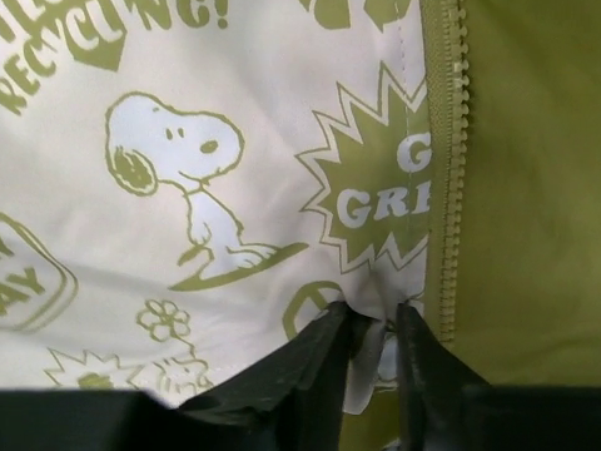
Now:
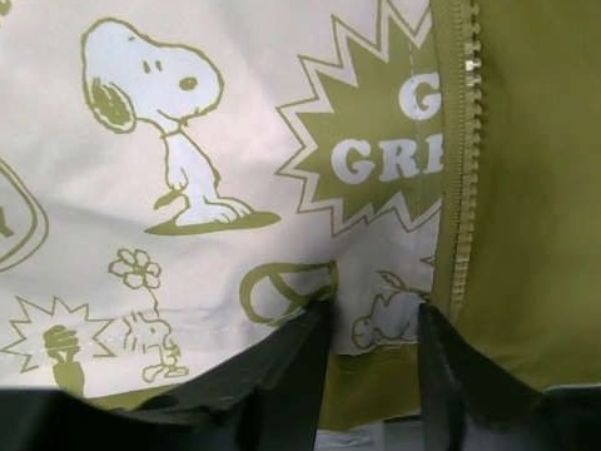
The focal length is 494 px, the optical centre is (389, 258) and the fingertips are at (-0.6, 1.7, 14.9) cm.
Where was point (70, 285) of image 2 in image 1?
[96, 337]
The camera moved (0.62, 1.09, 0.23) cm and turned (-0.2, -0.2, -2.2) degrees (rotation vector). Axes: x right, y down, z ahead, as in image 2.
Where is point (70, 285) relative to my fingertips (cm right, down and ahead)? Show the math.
Match in image 1: (96, 337)
Lens distortion: small
Corrected for the turn = (96, 337) rotated by (0.2, 0.2, 2.2) degrees = (96, 324)
Shift in y = 324 - 285 = 39 px
Pixels from centre = 324 - 258 = 66 px
Depth = (focal length · move down - pixels from centre · move ahead) / shift = (494 · 1.09 - 66 · 0.23) / 39 = (538.46 - 15.18) / 39 = 523.28 / 39 = 13.4 cm
Right of the camera ≈ -8.8 cm
Down from the camera ≈ 0.7 cm
Offset = (right, down, depth) - fingertips = (-8.8, 0.7, 13.4) - (-0.6, 1.7, 14.9) = (-8.2, -1.0, -1.5) cm
Would the fingertips close on that exact spot? no
